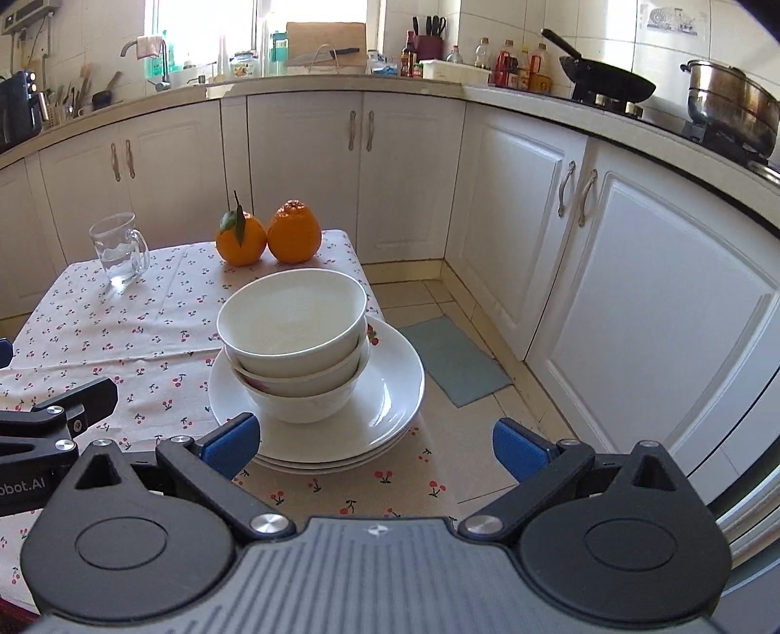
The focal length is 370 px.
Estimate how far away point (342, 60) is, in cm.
119.9
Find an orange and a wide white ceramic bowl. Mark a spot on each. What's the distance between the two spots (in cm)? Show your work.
Orange: at (293, 229), depth ≈ 48.6 cm
Wide white ceramic bowl: at (296, 322), depth ≈ 28.0 cm
Difference across the image ≈ 14.8 cm
Depth difference = 48.6 - 28.0 = 20.6 cm
Total distance = √(difference across the image² + depth difference²) = √(14.8² + 20.6²) = 25.4 cm
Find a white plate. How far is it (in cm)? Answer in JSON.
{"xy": [385, 399], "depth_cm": 31.6}
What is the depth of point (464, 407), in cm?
102.6
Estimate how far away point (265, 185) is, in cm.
112.5
